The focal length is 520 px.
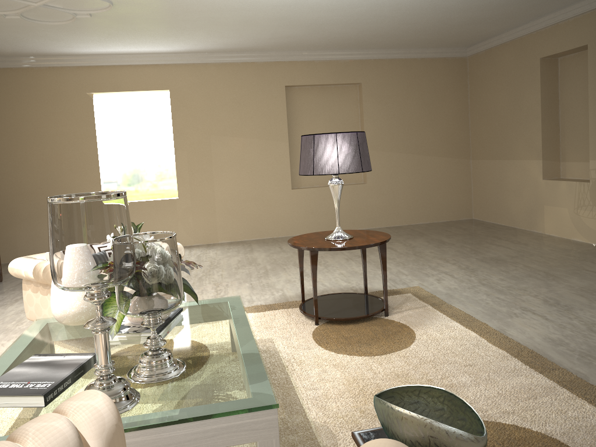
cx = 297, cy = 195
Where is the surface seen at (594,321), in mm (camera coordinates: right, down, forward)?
(1719, 729, 2988)

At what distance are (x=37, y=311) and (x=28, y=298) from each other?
0.12m

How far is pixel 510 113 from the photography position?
6.23 m

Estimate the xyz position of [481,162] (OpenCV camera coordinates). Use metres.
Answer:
(2.47, -0.46, 6.95)

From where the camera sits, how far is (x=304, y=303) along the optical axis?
11.5ft

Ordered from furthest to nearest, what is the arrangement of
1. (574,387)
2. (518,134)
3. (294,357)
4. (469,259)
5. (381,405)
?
(518,134), (469,259), (294,357), (574,387), (381,405)

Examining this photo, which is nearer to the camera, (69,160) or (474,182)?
(69,160)

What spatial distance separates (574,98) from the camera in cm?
550

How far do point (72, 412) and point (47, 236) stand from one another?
5.59 meters

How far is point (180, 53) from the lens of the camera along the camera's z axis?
247 inches

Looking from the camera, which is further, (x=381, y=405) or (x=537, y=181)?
(x=537, y=181)

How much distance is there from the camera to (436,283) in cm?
403

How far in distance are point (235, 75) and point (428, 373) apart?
4878mm

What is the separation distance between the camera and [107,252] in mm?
1532

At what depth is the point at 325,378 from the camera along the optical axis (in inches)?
96.1

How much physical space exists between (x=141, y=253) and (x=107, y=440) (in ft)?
2.32

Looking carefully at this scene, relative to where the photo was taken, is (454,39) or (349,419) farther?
(454,39)

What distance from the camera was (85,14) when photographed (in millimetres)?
4420

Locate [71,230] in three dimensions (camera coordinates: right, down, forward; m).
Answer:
(-0.66, 0.10, 1.50)

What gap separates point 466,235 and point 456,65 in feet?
8.16

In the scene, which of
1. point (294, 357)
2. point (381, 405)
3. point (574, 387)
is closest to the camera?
point (381, 405)

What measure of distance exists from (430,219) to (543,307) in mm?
3856

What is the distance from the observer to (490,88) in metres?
6.59
